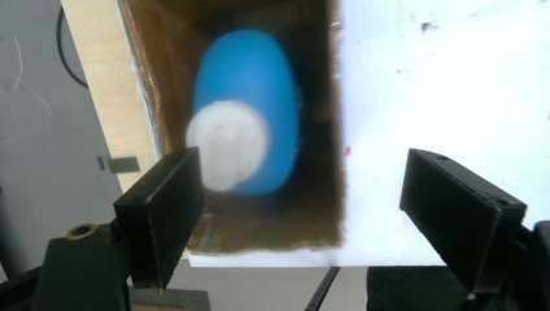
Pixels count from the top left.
Operator: How do point x=430, y=270 and point x=4, y=97 compare, which is closer to the camera?
Robot: point x=430, y=270
Operator: Distance from camera to point x=43, y=58: does it exceed 300 centimeters? Yes or no?
Robot: no
Operator: i need the depth for point x=343, y=223
In centimeters, please. A rough figure will do. Digits only.
Robot: 32
Operator: How far back from the lens is point x=330, y=47 (centimeters)? A rough figure will do. Digits only.
Robot: 27
Operator: Can you estimate how far point x=3, y=184 is from point x=343, y=223 (centimeters)? A rough figure will do. Digits only.
Robot: 165
Operator: Estimate the distance from the camera to point x=289, y=277. In centimeters, please. A rough figure will do. Digits only.
Robot: 129
Operator: Report the point-to-point distance between point x=43, y=58 and point x=330, y=47. In centimeters, please. A rough figure will do. Digits only.
Robot: 126
